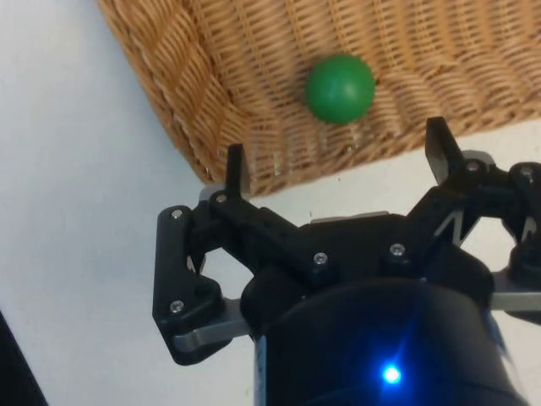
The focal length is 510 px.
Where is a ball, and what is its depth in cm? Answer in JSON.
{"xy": [341, 84], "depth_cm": 31.4}
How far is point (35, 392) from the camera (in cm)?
55.9
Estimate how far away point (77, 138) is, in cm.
38.4
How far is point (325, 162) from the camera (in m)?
0.333
